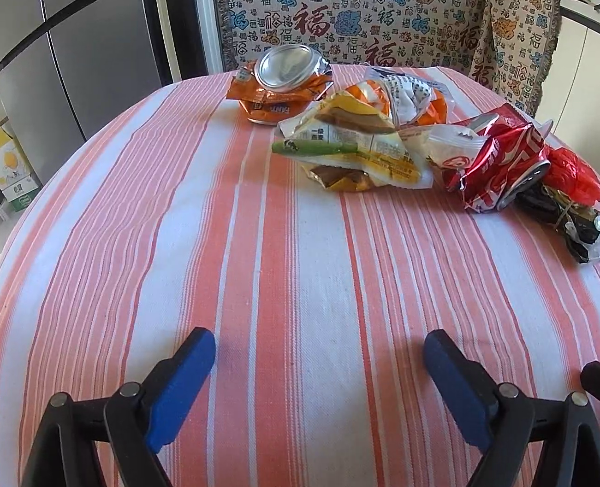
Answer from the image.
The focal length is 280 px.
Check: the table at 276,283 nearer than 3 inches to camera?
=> No.
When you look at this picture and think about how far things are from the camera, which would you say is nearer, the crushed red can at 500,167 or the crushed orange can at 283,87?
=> The crushed red can.
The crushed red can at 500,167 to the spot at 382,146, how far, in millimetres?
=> 73 millimetres.
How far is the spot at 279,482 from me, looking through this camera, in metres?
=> 0.072 metres.
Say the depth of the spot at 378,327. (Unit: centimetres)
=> 10.8 centimetres.
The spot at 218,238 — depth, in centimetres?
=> 14.2 centimetres.
